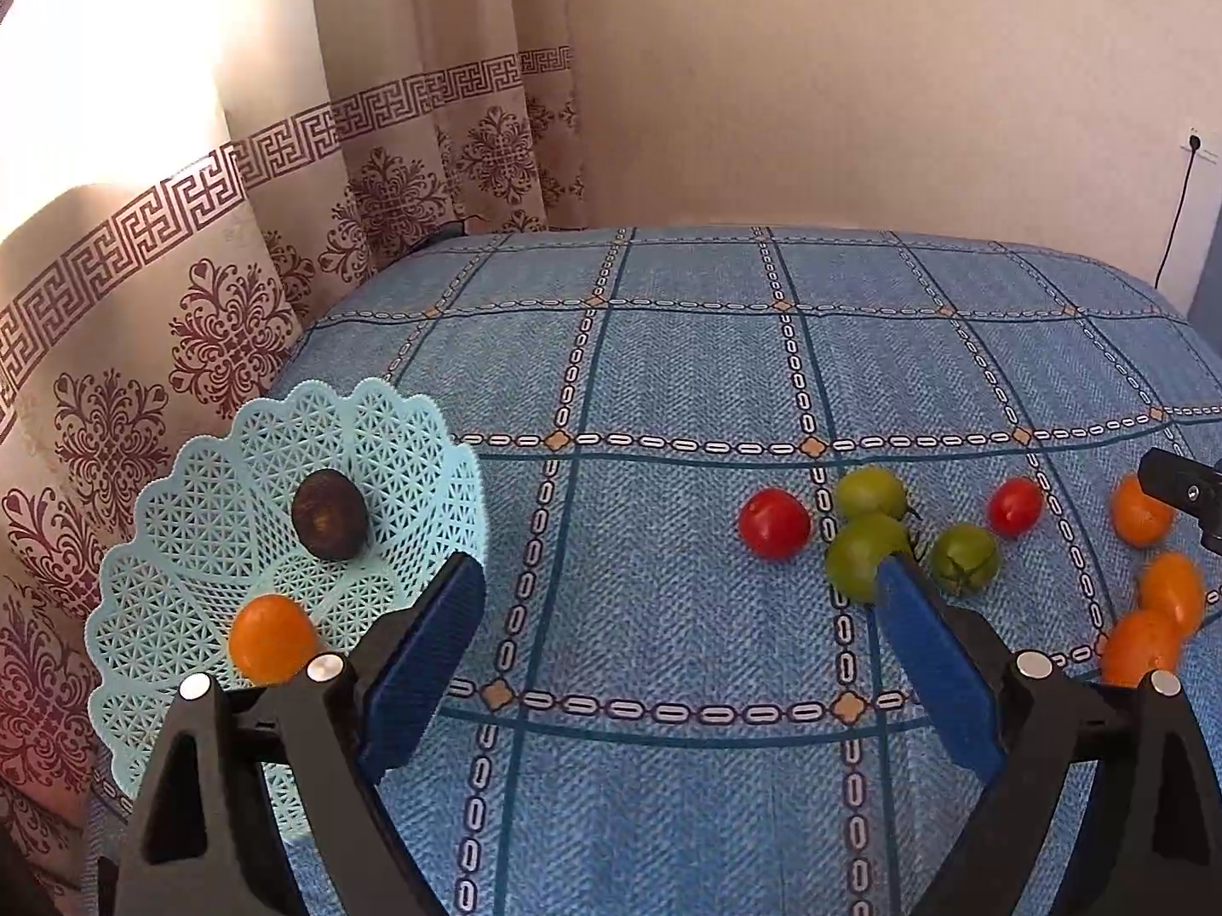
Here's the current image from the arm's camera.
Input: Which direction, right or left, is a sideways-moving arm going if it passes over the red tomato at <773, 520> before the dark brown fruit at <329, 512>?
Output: left
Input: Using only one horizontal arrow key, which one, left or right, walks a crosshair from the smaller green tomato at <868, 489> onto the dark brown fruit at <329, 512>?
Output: left
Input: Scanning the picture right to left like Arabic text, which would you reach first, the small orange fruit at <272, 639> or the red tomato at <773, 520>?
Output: the red tomato
